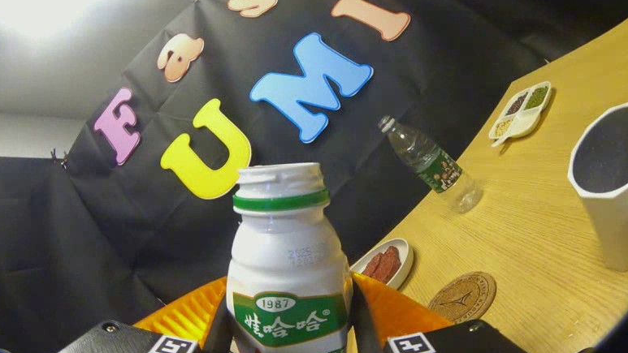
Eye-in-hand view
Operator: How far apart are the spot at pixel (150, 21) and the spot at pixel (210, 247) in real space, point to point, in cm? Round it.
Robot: 132 cm
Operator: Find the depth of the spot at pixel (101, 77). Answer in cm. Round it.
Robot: Maybe 102 cm.
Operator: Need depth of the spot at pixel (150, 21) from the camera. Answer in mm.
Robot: Close to 962 mm.
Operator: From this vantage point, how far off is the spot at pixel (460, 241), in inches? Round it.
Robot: Roughly 15 in.
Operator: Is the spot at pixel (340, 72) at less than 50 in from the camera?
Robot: yes
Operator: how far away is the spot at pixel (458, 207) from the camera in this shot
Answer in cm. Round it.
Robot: That's 42 cm.
